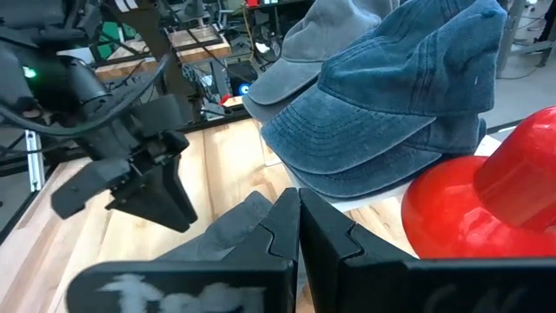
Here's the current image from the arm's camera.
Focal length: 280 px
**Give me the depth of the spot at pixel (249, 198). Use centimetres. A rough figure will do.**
about 45 centimetres

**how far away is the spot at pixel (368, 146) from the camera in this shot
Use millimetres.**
about 241 millimetres

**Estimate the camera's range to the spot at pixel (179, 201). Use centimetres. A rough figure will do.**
about 29 centimetres

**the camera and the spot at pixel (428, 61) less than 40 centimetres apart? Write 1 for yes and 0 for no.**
1

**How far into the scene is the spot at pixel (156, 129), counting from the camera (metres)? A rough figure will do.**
about 0.26 metres

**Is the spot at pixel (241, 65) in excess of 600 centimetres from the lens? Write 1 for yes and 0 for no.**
0

